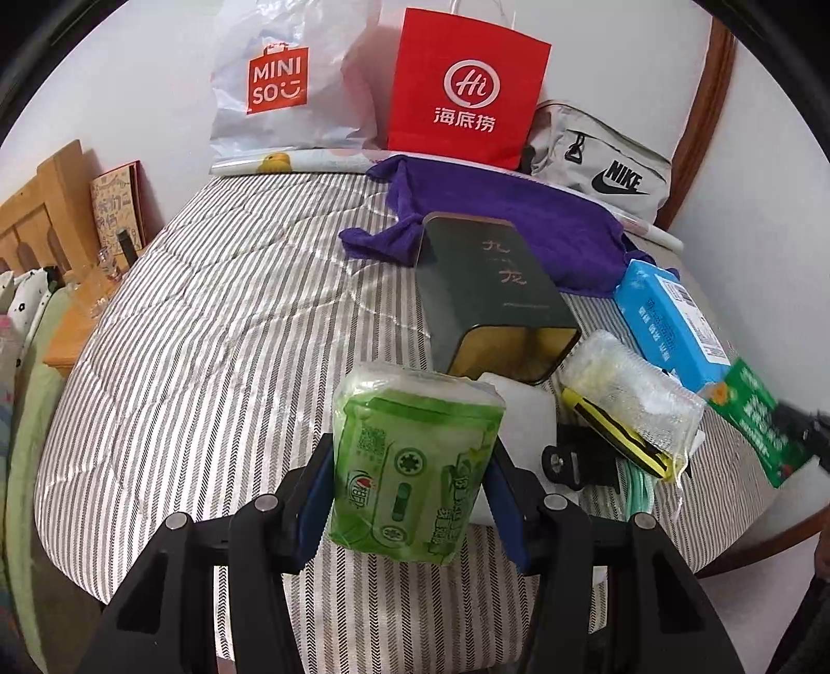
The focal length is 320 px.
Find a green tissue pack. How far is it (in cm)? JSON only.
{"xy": [413, 434], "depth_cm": 9.4}
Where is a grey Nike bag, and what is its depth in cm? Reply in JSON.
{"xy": [577, 153], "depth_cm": 41.2}
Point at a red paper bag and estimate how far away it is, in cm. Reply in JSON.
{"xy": [476, 117], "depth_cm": 38.4}
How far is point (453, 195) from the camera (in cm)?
37.4
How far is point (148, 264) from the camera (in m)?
0.24
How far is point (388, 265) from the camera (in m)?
0.27
